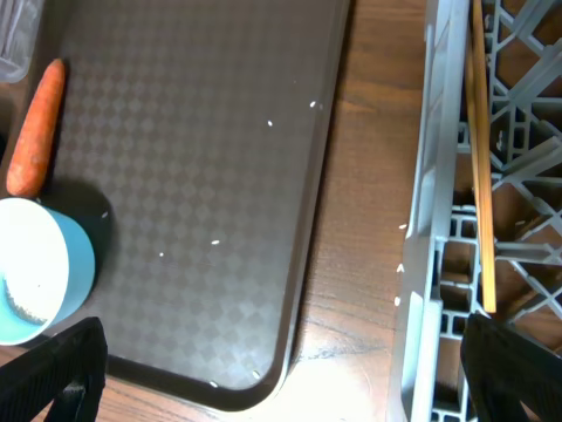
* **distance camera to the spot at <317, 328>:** 300 mm
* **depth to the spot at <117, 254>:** 345 mm
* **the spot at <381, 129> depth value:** 301 mm
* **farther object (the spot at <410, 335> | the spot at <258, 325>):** The spot at <258, 325>
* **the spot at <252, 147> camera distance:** 323 mm
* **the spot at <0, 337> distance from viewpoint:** 317 mm
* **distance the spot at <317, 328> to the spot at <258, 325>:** 48 mm
